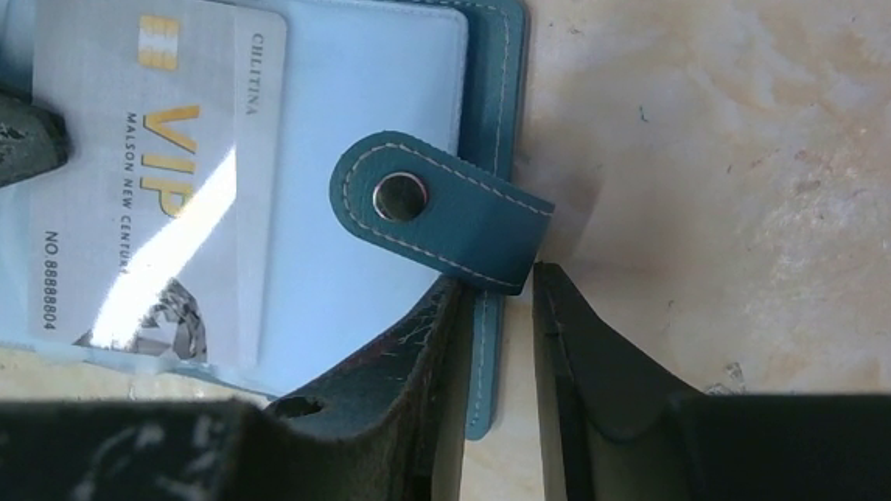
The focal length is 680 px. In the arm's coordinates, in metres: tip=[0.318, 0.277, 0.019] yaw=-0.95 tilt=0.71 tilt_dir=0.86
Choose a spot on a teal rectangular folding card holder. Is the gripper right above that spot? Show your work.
Teal rectangular folding card holder: pixel (400, 209)
Spot straight below the gripper: (505, 274)
Error right in the picture: about -0.014 m
Error up in the picture: about 0.020 m
Picture right, in the arm's axes = (cos(yaw), sin(yaw)) = (cos(-0.95), sin(-0.95)) = (0.582, -0.813)
Picture up, in the arm's axes = (-sin(yaw), cos(yaw)) = (0.813, 0.582)
Move = error right * picture right + error up * picture up = -0.014 * (0.582, -0.813) + 0.020 * (0.813, 0.582) = (0.008, 0.023) m
Goal = tip + move = (0.318, 0.277) + (0.008, 0.023) = (0.326, 0.300) m
Length of the move = sqrt(0.008^2 + 0.023^2) = 0.024 m
Lined up (within 0.02 m)? 0.024 >= 0.02, so no
